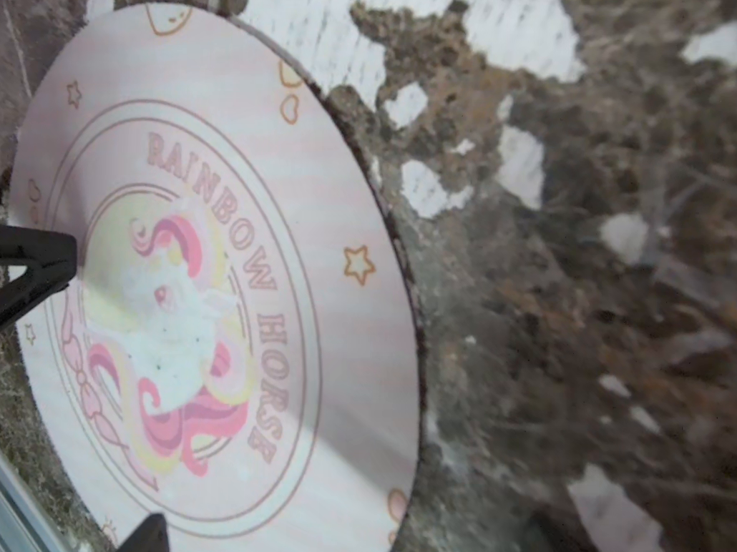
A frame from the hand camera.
### Does the extended centerline of the gripper come within 2cm of the coaster at <220, 356>?
No.

### Going 2cm along the direction the fingers point: short of the coaster at <220, 356> still?
Yes.

